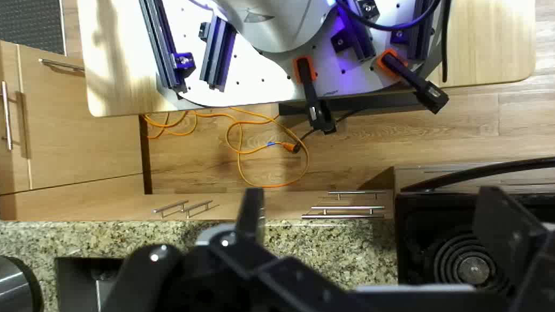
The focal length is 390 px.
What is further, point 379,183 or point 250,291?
point 379,183

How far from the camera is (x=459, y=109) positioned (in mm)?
1563

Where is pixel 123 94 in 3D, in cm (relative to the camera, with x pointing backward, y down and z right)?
(-66.6, -10.0, -25.2)

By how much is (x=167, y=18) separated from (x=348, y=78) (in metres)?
0.293

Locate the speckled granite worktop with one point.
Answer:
(339, 246)

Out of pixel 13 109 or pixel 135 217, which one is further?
pixel 13 109

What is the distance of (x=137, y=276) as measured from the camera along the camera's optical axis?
0.099 metres

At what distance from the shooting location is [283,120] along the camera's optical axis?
177.9cm

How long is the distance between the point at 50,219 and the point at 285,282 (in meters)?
1.300

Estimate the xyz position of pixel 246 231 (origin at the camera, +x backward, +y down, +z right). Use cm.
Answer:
(-12.3, 2.4, -0.9)

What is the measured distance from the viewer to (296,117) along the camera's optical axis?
176.0 centimetres

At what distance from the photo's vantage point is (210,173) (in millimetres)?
1895

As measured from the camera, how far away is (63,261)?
3.749 ft

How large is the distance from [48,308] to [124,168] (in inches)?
29.66

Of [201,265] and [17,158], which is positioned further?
[17,158]

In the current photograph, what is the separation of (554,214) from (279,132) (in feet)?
4.046

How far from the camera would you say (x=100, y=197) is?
5.326 ft

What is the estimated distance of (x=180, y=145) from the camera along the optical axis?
1.923 meters
